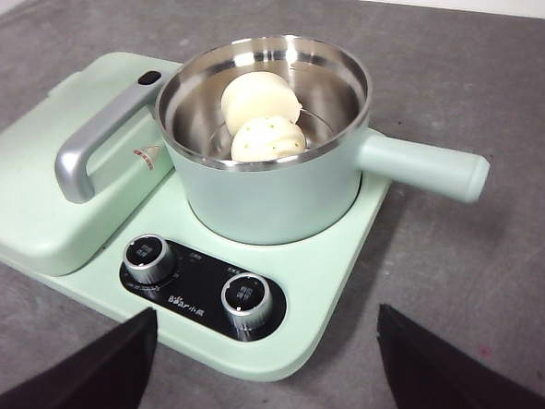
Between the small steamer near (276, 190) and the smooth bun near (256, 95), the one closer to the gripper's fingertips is the small steamer.
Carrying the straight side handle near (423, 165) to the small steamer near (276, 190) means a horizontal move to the left in the frame.
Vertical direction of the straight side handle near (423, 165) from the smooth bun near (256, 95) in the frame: down
